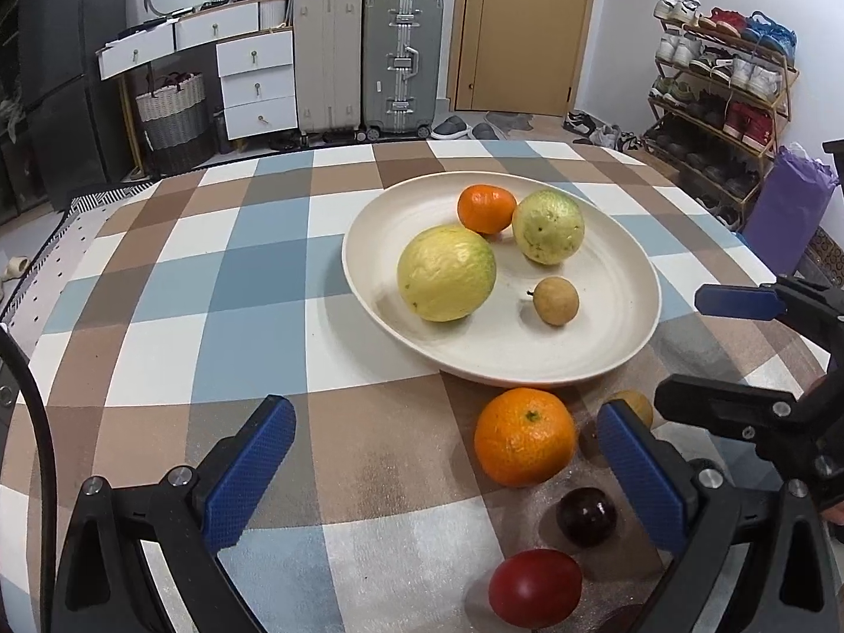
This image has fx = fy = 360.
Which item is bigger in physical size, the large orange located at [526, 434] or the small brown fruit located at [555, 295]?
the large orange

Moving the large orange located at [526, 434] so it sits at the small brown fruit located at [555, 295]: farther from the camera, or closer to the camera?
farther

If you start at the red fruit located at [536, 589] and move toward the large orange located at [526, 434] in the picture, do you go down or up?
up

